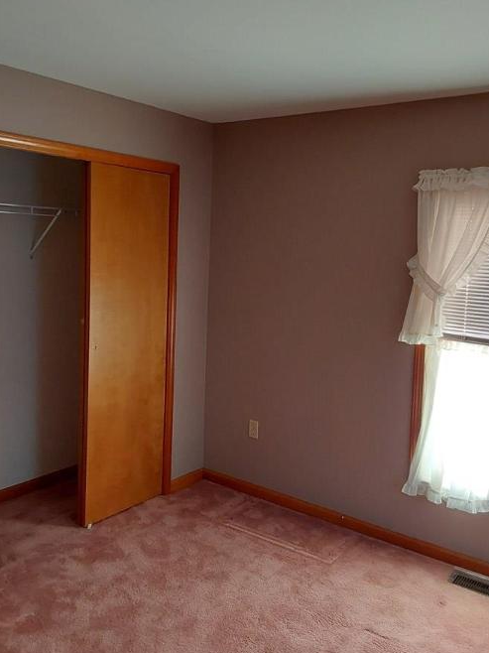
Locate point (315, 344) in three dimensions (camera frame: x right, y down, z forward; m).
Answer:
(0.43, 0.11, 3.75)

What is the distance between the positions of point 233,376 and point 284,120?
1.66 m

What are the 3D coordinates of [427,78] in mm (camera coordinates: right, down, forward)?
(830, -1119, 2811)

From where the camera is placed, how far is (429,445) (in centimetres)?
329

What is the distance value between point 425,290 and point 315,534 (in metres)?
1.52

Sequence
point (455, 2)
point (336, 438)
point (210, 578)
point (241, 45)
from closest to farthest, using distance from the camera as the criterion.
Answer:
point (455, 2) < point (241, 45) < point (210, 578) < point (336, 438)

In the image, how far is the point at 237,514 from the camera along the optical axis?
3.85 metres

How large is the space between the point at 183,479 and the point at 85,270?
1607mm

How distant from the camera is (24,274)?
13.0 feet

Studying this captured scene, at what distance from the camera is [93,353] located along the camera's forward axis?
3552 millimetres

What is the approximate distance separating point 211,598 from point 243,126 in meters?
2.73

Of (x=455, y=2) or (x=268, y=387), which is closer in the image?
(x=455, y=2)

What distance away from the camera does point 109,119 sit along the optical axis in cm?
343

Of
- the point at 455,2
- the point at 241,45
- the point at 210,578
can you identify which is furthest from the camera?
the point at 210,578

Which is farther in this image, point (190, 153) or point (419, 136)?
point (190, 153)

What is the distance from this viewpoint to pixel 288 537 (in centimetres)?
358

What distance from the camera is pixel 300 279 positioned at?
379 cm

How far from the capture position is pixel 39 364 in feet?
13.6

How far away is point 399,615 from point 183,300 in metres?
2.21

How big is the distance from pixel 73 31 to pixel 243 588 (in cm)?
256

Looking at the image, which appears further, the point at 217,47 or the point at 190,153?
the point at 190,153

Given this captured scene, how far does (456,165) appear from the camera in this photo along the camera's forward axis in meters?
3.14

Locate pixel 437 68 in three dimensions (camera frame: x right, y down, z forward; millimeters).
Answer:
(827, -1101, 2658)
